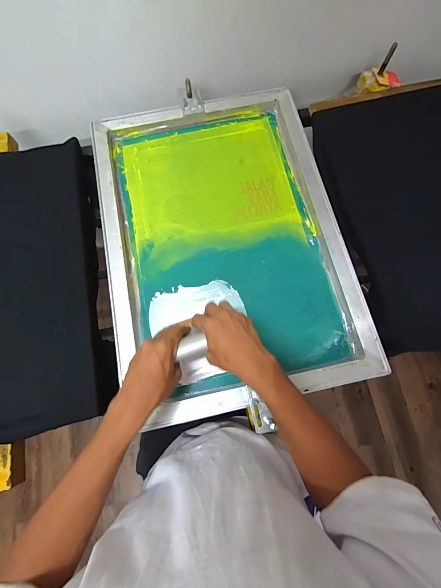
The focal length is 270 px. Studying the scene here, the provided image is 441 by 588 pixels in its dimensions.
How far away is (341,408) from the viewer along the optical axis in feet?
4.119

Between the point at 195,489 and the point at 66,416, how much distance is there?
1.283 ft

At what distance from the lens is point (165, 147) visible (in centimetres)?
62.3

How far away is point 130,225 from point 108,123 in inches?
10.30

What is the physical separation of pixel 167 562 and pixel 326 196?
59.8 centimetres

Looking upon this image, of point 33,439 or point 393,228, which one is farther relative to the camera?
point 33,439

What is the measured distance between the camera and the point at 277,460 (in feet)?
1.311

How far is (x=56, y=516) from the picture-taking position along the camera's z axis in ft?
0.959

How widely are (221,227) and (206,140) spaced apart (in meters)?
0.228

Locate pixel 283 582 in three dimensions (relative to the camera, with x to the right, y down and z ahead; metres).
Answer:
(0.043, 0.195, 0.180)

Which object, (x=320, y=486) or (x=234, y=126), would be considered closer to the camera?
(x=320, y=486)

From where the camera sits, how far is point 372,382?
4.247 ft

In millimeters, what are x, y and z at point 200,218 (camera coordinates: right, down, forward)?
(-44, -162, 574)

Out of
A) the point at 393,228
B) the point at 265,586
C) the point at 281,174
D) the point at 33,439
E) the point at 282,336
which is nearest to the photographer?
the point at 265,586

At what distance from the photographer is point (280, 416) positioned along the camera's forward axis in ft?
1.101

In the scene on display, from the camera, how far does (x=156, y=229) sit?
1.863 feet

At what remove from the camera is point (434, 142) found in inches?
30.97

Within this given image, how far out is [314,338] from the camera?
512 mm

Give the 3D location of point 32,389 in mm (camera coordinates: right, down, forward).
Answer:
(-372, 189, 528)

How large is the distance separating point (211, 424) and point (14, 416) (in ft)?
1.225

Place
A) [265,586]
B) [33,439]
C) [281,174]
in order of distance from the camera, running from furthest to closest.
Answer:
[33,439]
[281,174]
[265,586]

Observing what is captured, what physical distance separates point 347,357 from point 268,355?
0.227 meters
